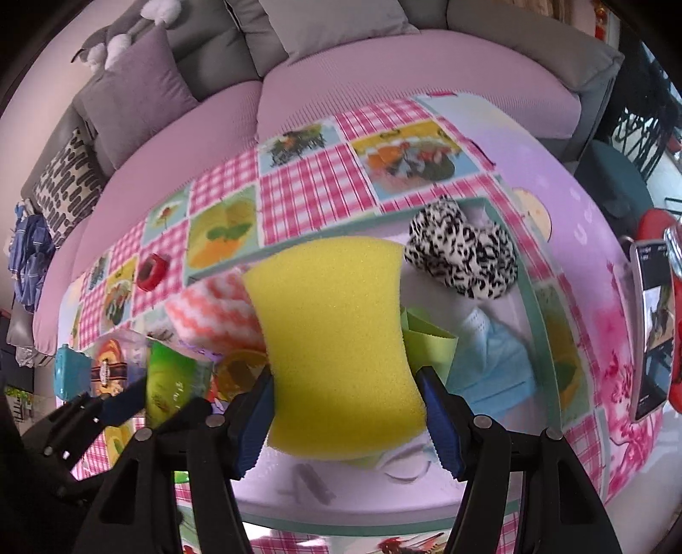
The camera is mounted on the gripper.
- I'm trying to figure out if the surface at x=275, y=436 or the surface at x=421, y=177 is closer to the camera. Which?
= surface at x=275, y=436
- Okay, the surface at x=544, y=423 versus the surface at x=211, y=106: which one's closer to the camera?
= surface at x=544, y=423
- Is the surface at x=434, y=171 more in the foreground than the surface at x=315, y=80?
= yes
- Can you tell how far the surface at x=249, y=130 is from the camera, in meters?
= 0.445
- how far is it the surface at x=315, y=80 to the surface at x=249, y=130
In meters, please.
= 0.184
